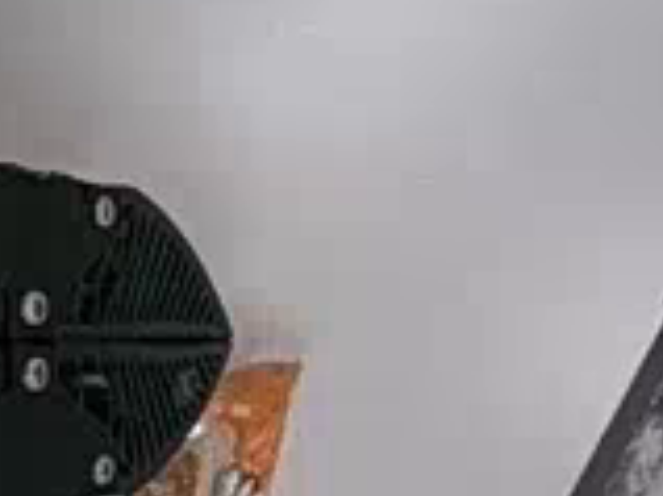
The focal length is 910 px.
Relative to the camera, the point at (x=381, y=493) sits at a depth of 13 in.
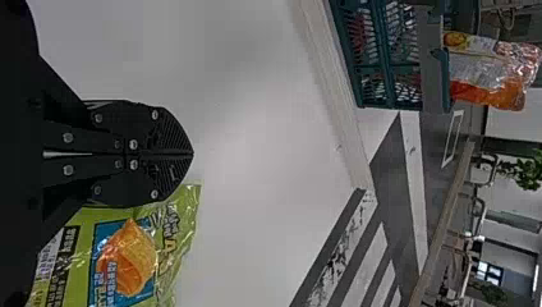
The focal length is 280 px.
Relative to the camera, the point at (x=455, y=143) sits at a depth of 236 in.
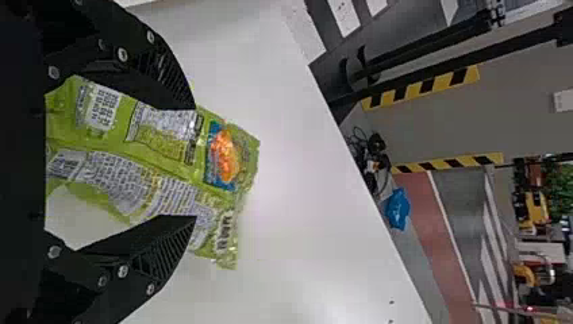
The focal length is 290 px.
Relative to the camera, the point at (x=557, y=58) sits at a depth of 61 in.
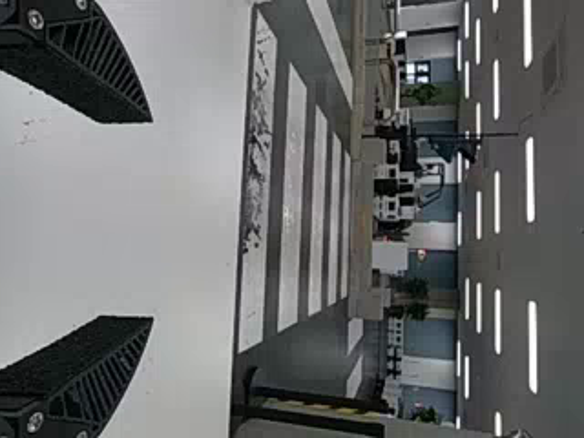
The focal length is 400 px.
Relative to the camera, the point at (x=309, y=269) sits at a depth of 161 in.
